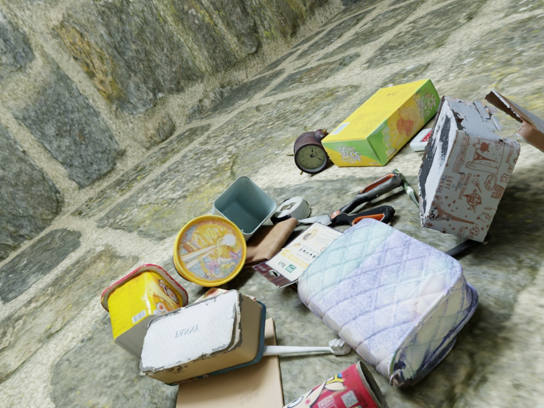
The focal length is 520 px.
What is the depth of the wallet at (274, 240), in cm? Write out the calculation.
Edge pixels: (244, 267), (293, 217)
Real size ≈ 12.5 cm
Size in pixels = √((293 - 244)² + (267 - 217)²) = 70 px
Depth = focal length × real size / size in pixels = 520 × 12.5 / 70 = 92.9 cm
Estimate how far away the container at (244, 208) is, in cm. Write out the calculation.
Edge pixels: (223, 191), (262, 225)
Real size ≈ 9.7 cm
Size in pixels = √((262 - 223)² + (225 - 191)²) = 52 px
Depth = focal length × real size / size in pixels = 520 × 9.7 / 52 = 97.0 cm
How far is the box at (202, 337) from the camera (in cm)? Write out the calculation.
Edge pixels: (141, 354), (264, 321)
Real size ≈ 16.7 cm
Size in pixels = √((264 - 141)² + (354 - 321)²) = 127 px
Depth = focal length × real size / size in pixels = 520 × 16.7 / 127 = 68.4 cm
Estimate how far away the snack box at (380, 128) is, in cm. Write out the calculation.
Edge pixels: (335, 165), (431, 80)
Real size ≈ 26.1 cm
Size in pixels = √((431 - 335)² + (165 - 80)²) = 128 px
Depth = focal length × real size / size in pixels = 520 × 26.1 / 128 = 106.0 cm
